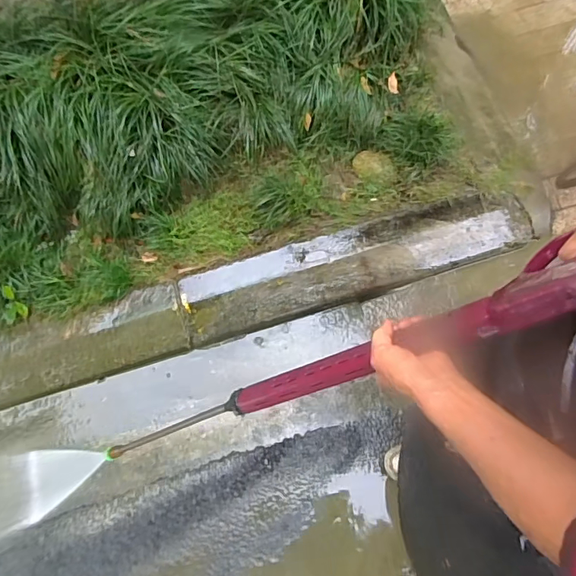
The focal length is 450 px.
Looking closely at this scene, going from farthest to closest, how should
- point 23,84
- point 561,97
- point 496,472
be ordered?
point 561,97 → point 23,84 → point 496,472

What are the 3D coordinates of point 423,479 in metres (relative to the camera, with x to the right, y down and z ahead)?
(0.244, 0.340, 0.811)

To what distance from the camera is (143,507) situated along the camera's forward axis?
1199mm

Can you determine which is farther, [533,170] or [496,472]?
[533,170]

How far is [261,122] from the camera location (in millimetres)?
1198

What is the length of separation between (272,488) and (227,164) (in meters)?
0.875

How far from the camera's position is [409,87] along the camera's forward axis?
1.232 m

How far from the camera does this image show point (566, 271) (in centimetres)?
40.6

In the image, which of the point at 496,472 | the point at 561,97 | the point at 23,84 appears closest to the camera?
the point at 496,472

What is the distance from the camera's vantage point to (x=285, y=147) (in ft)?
4.047

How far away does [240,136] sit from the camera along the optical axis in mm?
1225

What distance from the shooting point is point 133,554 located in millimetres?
1167

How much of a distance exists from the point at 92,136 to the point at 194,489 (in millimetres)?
939

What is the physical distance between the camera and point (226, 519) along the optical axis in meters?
1.165

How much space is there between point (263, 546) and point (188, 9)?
53.17 inches

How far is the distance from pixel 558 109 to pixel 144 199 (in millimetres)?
1245

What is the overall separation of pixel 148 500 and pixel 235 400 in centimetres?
66.7

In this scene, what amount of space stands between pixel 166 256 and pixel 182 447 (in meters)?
0.502

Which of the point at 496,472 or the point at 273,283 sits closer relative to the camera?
the point at 496,472

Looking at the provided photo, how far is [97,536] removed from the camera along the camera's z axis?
119.4cm

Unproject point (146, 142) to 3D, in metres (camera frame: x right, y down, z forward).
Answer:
(-0.369, -0.384, 1.188)

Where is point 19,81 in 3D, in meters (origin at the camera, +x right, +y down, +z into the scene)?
(-0.671, -0.520, 1.149)

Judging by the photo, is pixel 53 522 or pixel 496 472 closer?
pixel 496 472
